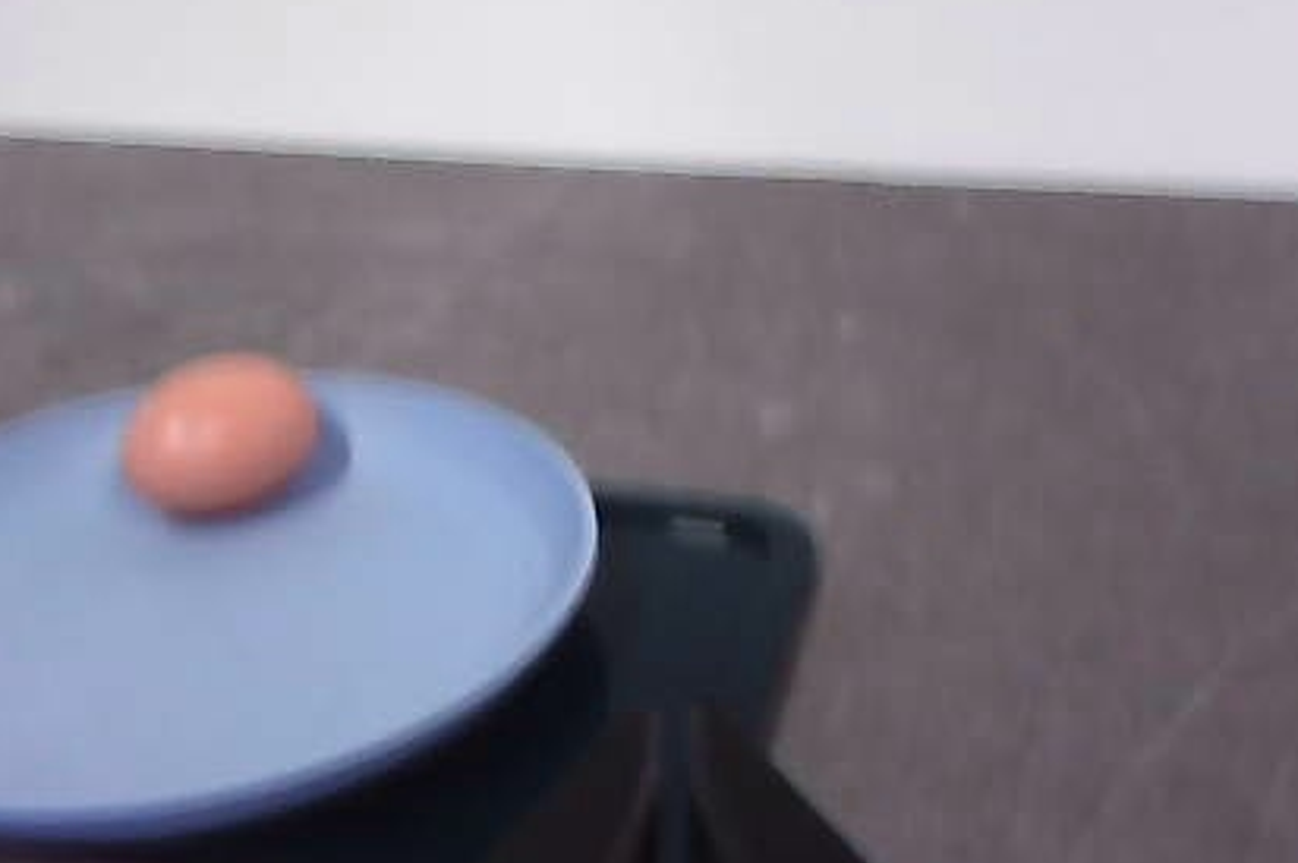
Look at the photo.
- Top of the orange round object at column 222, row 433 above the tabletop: 46mm
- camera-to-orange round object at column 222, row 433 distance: 399mm
